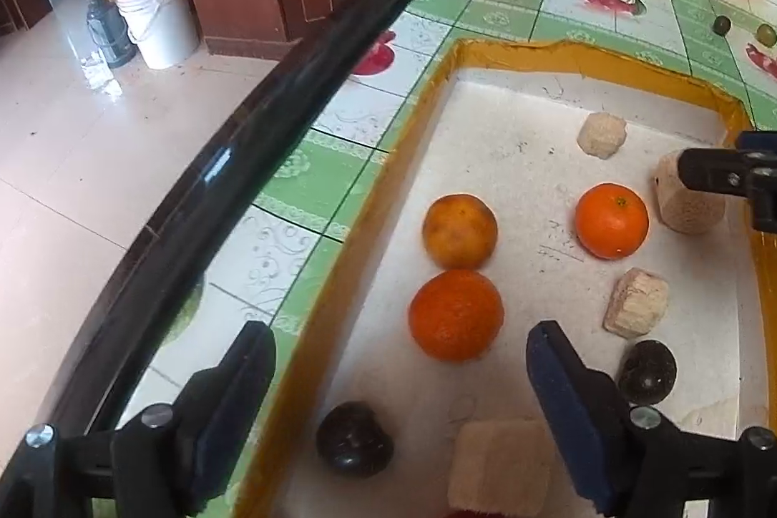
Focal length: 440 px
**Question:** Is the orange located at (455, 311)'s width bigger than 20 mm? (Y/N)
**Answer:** Y

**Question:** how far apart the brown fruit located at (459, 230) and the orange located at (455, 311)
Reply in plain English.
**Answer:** My estimate is 35 mm.

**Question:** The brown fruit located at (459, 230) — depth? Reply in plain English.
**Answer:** The depth is 172 mm.

